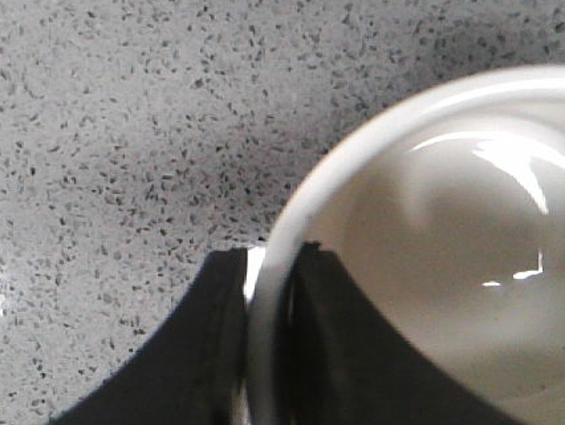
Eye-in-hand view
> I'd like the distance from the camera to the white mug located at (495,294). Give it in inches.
7.2
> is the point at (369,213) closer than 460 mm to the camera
Yes.
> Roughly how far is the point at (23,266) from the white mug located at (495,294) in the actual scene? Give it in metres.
0.148
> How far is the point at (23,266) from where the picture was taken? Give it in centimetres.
21.8
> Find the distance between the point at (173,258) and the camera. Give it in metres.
0.207
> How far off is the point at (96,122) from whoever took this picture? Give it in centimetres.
20.6
